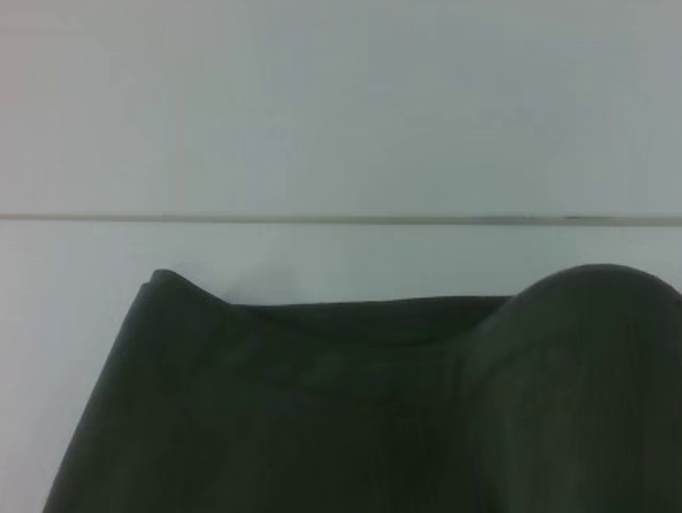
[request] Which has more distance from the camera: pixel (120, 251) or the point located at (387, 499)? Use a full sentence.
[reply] Measured from the camera, the farther of the point located at (387, 499) and pixel (120, 251) is pixel (120, 251).
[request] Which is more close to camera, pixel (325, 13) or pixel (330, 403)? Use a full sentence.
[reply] Looking at pixel (325, 13) and pixel (330, 403), the camera sits closer to pixel (330, 403).
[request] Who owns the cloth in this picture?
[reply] The photo can't show that.
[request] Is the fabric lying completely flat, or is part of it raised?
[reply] Part of it is raised.
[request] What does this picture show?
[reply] A piece of dark green cloth with raised, rounded parts sits against a plain pale surface crossed by a thin horizontal seam.
